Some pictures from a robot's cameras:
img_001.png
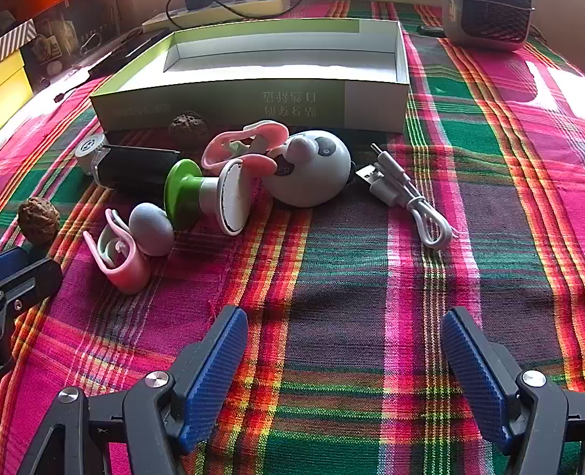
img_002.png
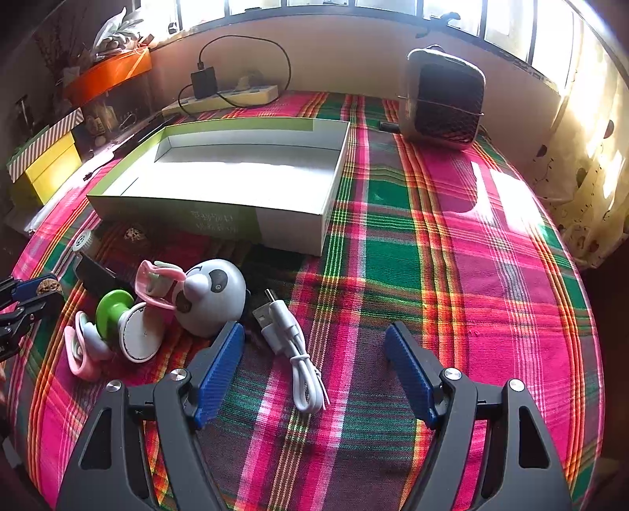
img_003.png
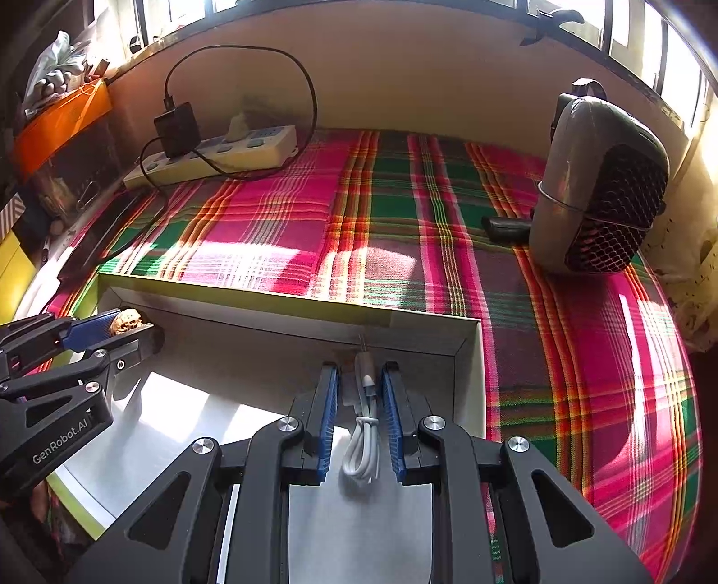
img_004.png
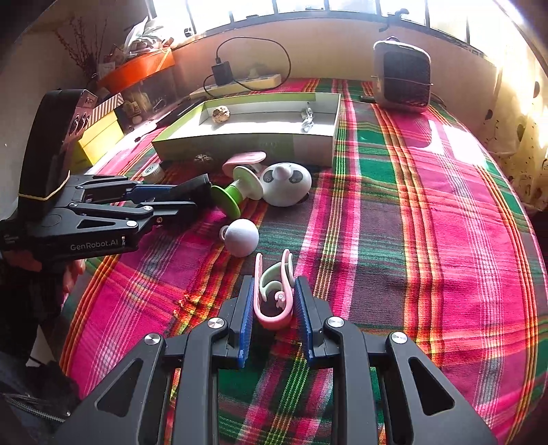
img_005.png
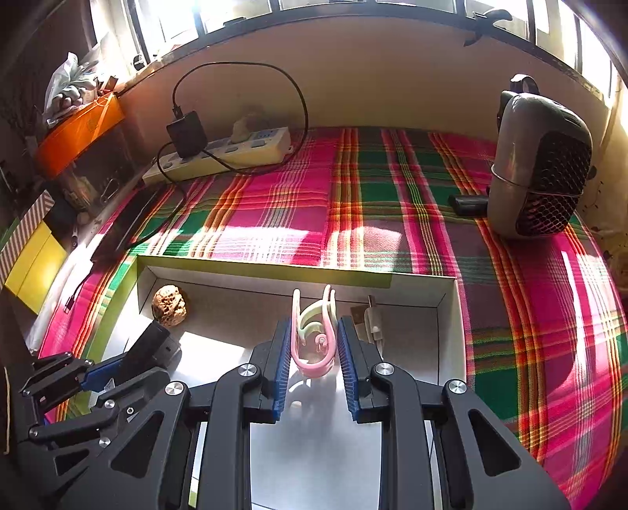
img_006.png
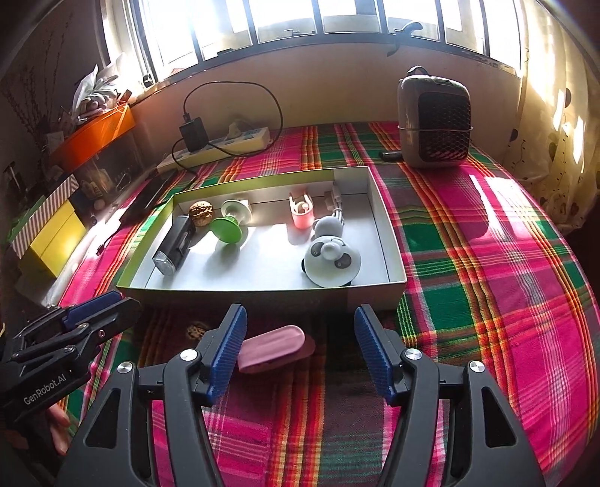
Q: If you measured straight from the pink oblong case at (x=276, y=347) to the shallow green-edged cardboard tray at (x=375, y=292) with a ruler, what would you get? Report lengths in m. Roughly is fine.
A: 0.07 m
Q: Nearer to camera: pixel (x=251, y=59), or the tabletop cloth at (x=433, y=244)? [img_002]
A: the tabletop cloth at (x=433, y=244)
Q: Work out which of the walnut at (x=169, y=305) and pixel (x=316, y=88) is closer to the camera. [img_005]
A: the walnut at (x=169, y=305)
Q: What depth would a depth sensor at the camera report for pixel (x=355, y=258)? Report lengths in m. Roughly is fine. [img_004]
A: 0.13 m
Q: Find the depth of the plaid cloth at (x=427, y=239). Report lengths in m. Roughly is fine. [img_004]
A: 0.13 m
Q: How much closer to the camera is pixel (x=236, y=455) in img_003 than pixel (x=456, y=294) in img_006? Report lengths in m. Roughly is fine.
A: 0.09 m
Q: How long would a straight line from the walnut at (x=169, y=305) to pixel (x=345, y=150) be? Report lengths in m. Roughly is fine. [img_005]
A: 0.28 m
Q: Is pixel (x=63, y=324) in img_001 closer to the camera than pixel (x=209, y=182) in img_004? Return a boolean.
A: true
